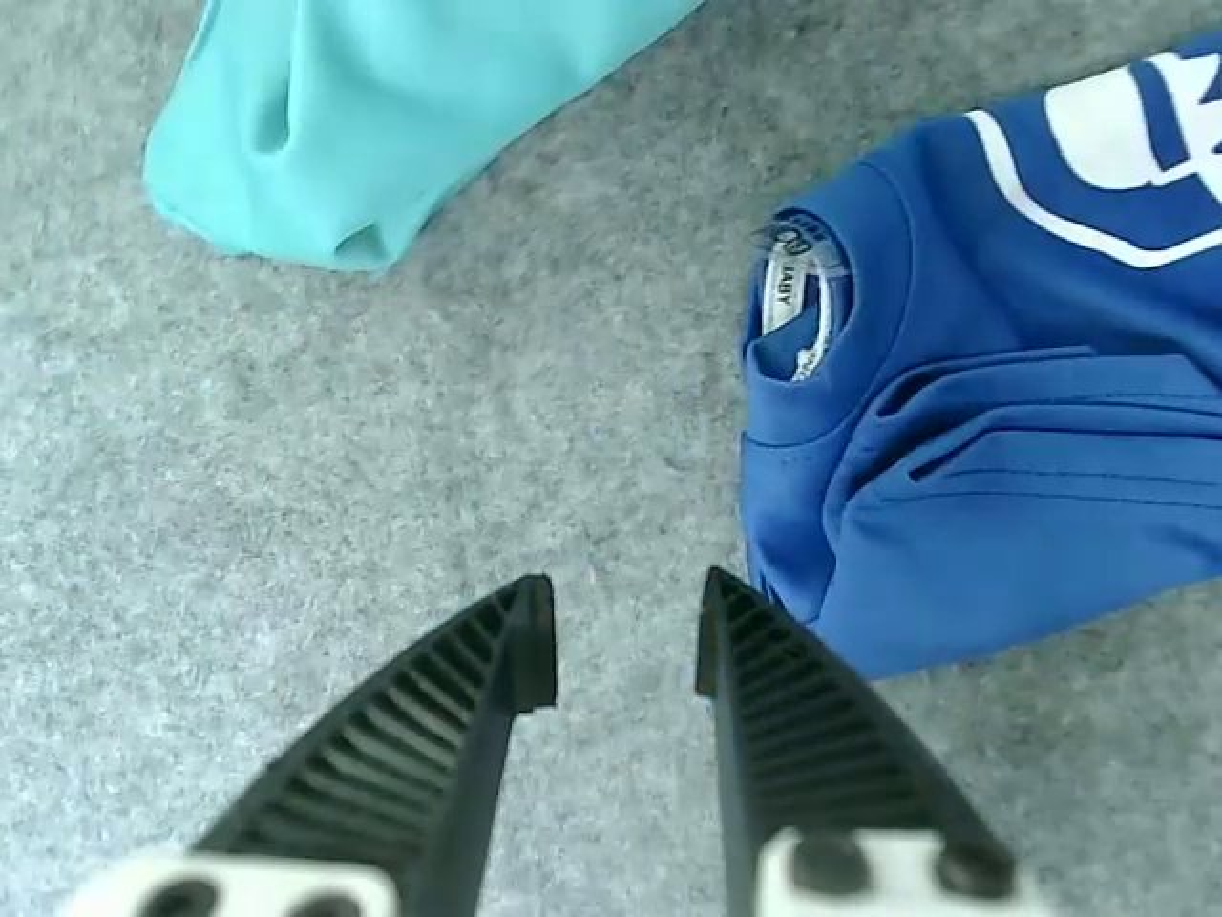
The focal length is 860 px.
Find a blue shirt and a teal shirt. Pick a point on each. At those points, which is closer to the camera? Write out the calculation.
Blue shirt: at (982, 352), depth ~ 21.4 cm
Teal shirt: at (319, 123), depth ~ 18.7 cm
Depths: 18.7 < 21.4
Closer to the camera: teal shirt
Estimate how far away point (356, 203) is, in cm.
19.5
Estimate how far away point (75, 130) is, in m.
0.244
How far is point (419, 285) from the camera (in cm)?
24.3
